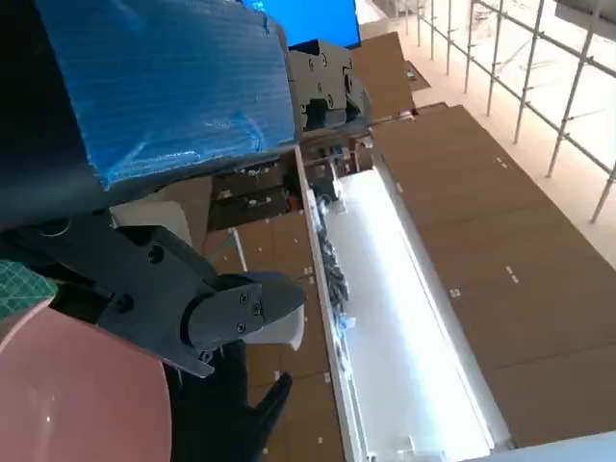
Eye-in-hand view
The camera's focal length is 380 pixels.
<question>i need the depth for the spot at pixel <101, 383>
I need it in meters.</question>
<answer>0.33 m.</answer>
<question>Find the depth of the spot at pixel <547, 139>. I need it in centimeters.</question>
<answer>Approximately 333 cm.</answer>
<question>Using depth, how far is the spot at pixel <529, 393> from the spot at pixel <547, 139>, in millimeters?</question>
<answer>About 2511 mm.</answer>
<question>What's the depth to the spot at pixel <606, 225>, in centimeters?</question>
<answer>Maybe 262 cm.</answer>
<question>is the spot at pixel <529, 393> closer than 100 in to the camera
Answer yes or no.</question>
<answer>yes</answer>
